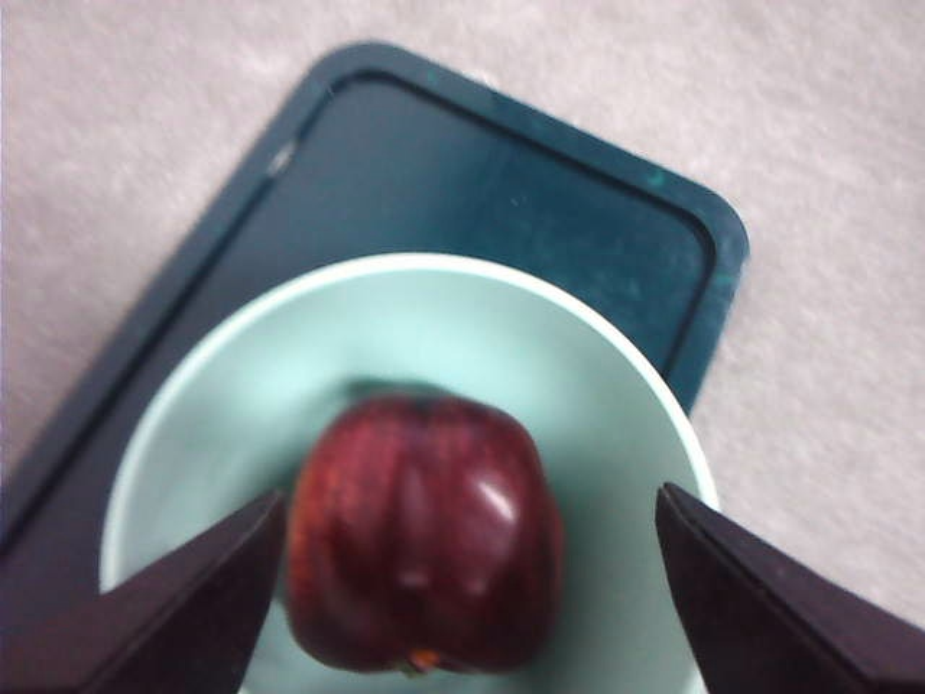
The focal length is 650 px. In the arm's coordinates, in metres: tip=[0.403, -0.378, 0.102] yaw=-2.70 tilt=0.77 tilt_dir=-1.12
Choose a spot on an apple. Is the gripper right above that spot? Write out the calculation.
Apple: at (425, 538)
Where the gripper would land: (479, 518)
Error right in the picture ~ -0.011 m
Error up in the picture ~ -0.005 m
Picture right, in the arm's axes = (cos(yaw), sin(yaw)) = (cos(-2.70), sin(-2.70)) = (-0.904, -0.427)
Picture up, in the arm's axes = (-sin(yaw), cos(yaw)) = (0.427, -0.904)
Move = error right * picture right + error up * picture up = -0.011 * (-0.904, -0.427) + (-0.005) * (0.427, -0.904) = (0.008, 0.009) m
New position = tip + move = (0.403, -0.378) + (0.008, 0.009) = (0.411, -0.369) m
Length of the move = sqrt(0.008**2 + 0.009**2) = 0.012 m
Lined up (within 0.02 m)? 0.012 < 0.02, so yes
